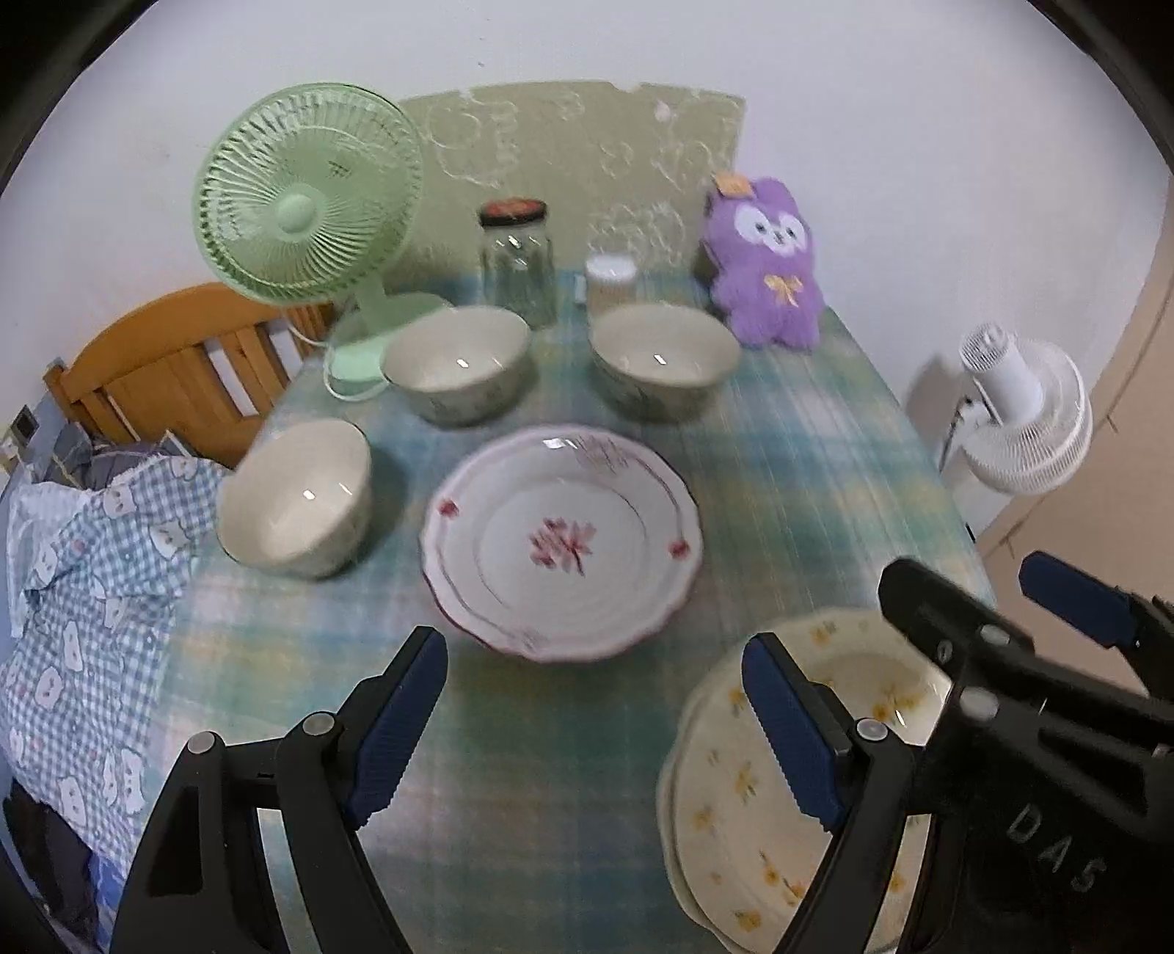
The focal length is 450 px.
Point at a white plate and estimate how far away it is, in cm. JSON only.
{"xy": [560, 544], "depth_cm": 30.0}
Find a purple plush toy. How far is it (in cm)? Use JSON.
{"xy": [756, 236], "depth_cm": 40.1}
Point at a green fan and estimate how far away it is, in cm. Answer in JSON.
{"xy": [307, 194], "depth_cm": 22.4}
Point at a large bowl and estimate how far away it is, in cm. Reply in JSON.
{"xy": [295, 505], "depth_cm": 28.4}
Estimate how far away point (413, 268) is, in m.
0.51
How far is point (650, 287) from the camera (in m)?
0.53
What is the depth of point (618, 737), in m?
0.23
